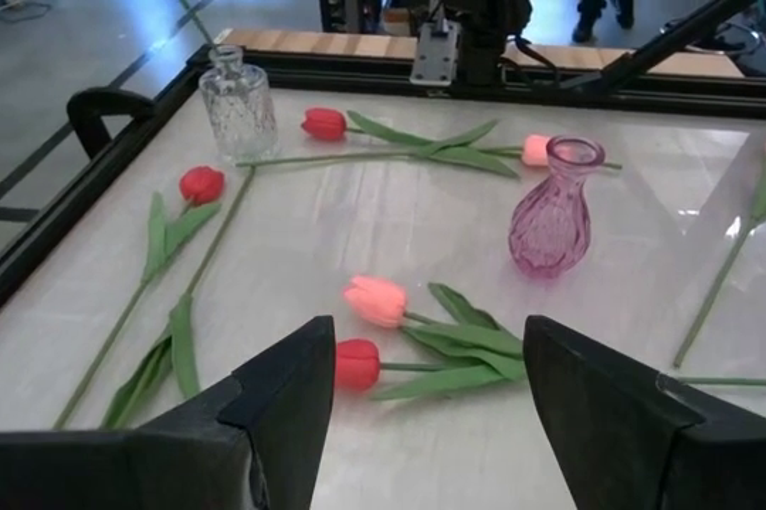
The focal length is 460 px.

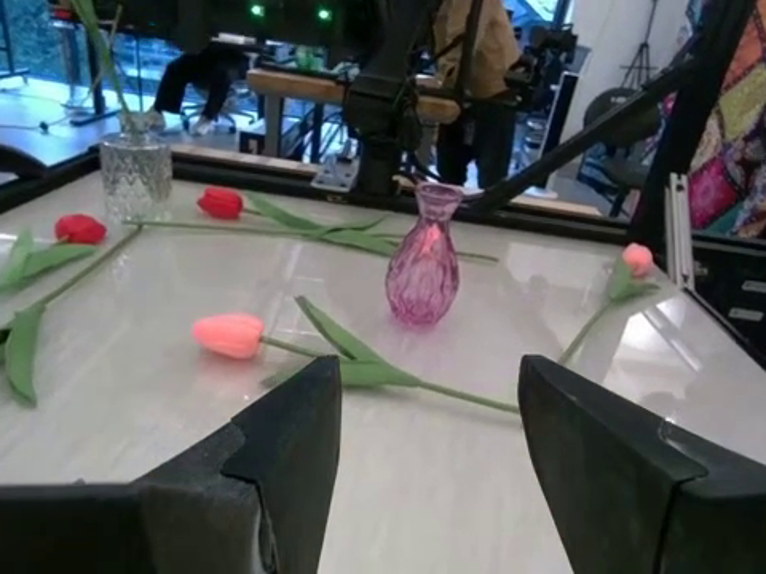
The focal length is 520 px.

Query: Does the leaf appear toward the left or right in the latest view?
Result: left
